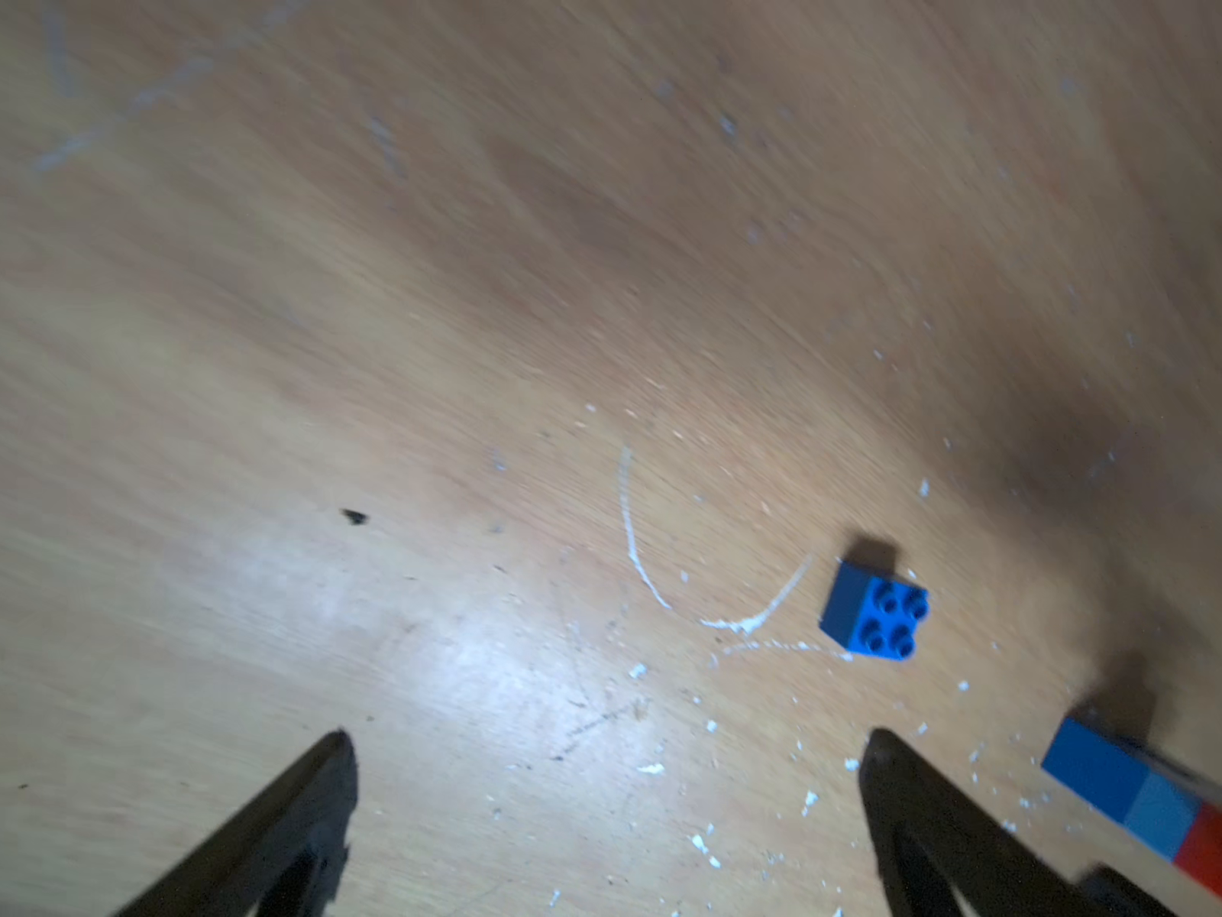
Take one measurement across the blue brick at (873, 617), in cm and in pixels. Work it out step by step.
Physical size ≈ 3.2 cm
Edges: (861, 653), (887, 578)
Size in the image = √((887 - 861)² + (653 - 578)²) = 79 px
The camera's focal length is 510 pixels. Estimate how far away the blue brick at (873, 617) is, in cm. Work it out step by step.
Depth = focal length · physical size / size in the image = 510 · 3.2 / 79 = 20.7 cm
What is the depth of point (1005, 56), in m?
0.205
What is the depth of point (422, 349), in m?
0.171
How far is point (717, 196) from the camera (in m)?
0.186
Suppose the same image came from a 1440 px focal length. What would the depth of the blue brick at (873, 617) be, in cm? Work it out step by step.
Depth = focal length · physical size / size in the image = 1440 · 3.2 / 79 = 58.3 cm
